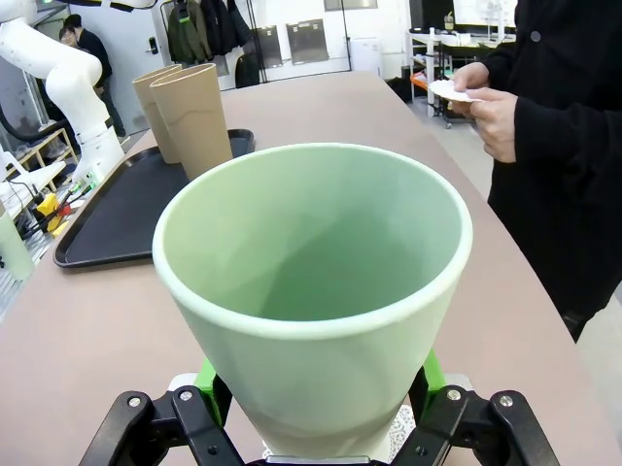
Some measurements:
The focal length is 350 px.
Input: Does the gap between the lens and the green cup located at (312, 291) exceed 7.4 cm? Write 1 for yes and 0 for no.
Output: 1
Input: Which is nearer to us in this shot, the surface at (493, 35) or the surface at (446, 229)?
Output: surface at (446, 229)
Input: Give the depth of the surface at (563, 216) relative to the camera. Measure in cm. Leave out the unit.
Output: 41.1
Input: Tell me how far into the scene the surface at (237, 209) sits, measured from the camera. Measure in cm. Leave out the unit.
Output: 11.9
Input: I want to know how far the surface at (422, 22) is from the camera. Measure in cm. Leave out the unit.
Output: 351.2
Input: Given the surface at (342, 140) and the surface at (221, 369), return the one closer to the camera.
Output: surface at (221, 369)
